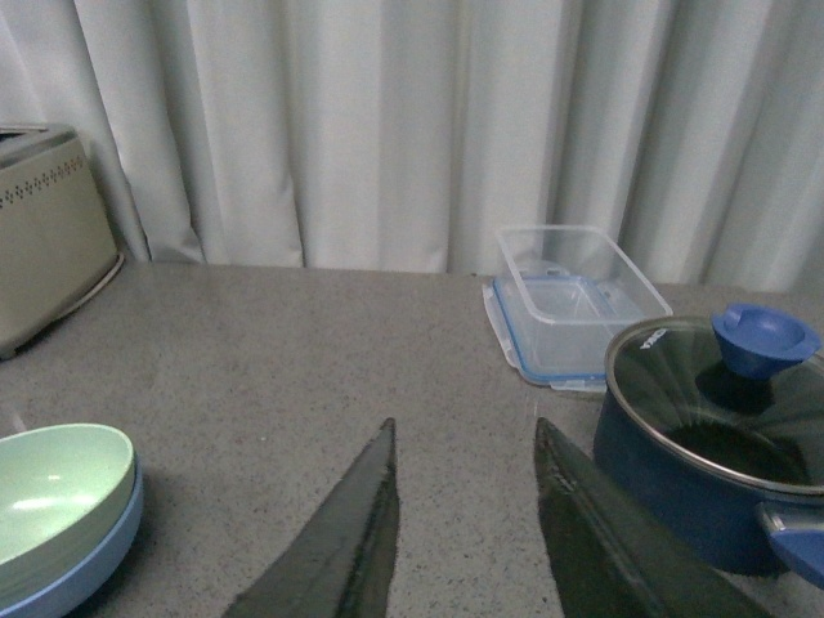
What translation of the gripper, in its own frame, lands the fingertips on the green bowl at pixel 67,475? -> left by 25.1 cm; down by 20.7 cm; forward by 17.6 cm
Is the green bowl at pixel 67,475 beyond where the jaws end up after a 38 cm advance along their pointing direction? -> no
